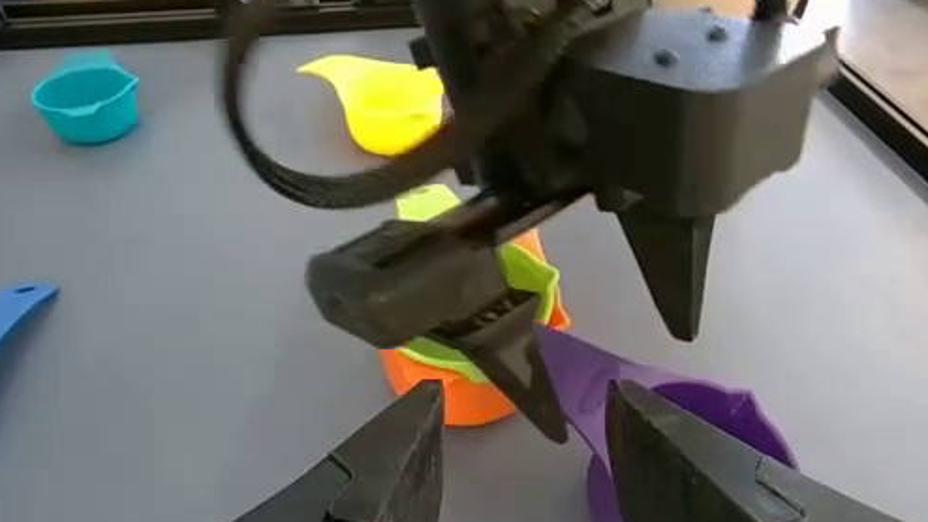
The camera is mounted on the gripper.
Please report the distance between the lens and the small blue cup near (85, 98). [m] 0.474 metres
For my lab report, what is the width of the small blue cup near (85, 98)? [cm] 7.4 centimetres
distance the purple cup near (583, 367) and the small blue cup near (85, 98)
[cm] 46.4 centimetres
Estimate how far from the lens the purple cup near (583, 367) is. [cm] 22.6 centimetres
